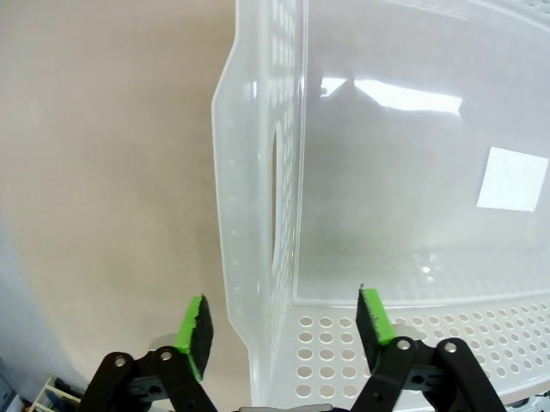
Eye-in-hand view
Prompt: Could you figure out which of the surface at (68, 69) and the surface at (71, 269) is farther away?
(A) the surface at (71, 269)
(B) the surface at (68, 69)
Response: A

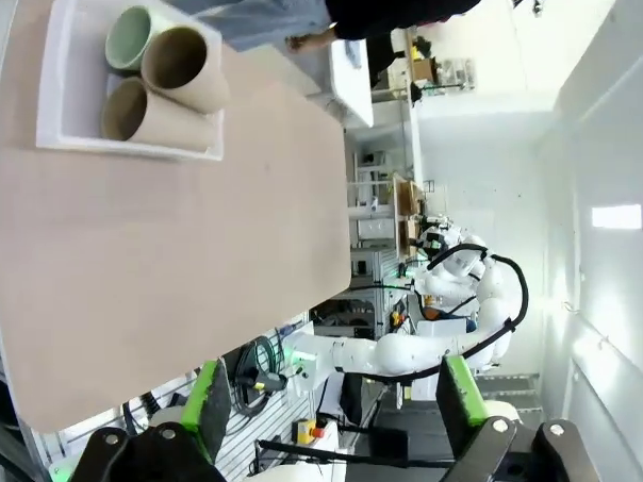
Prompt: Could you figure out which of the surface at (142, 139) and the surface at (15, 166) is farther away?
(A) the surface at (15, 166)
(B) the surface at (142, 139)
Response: B

